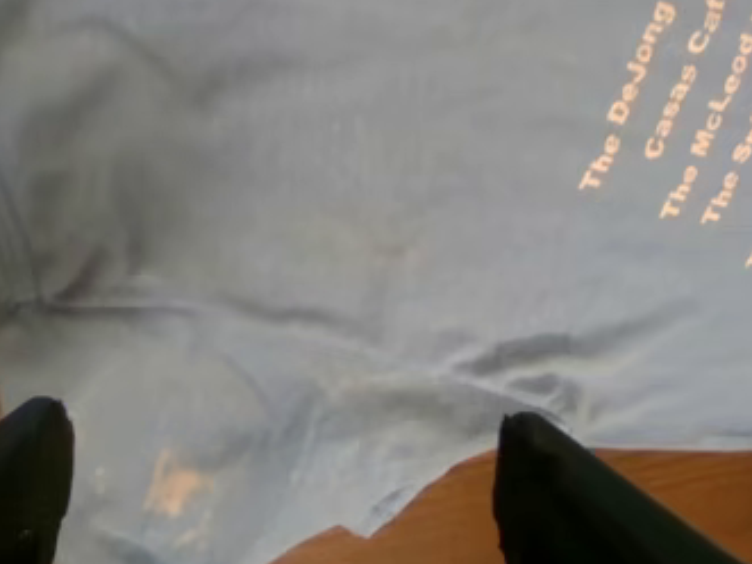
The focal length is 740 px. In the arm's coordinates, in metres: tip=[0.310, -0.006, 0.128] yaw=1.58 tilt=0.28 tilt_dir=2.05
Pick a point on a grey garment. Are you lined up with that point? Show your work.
Grey garment: pixel (298, 3)
Spot straight below the gripper: (173, 143)
Gap right in the image ≈ 0.037 m
Gap up in the image ≈ 0.041 m
Image right, in the arm's axes = (cos(yaw), sin(yaw)) = (cos(1.58), sin(1.58)) = (-0.009, 1.000)
Image up, in the arm's axes = (-sin(yaw), cos(yaw)) = (-1.000, -0.009)
Move = gap right * image right + gap up * image up = 0.037 * (-0.009, 1.000) + 0.041 * (-1.000, -0.009) = (-0.041, 0.037) m
Goal = tip + move = (0.310, -0.006) + (-0.041, 0.037) = (0.269, 0.031) m
Distance to move = sqrt((-0.041)^2 + 0.037^2) = 0.055 m
Lined up (within 0.02 m)? 0.055 >= 0.02, so no
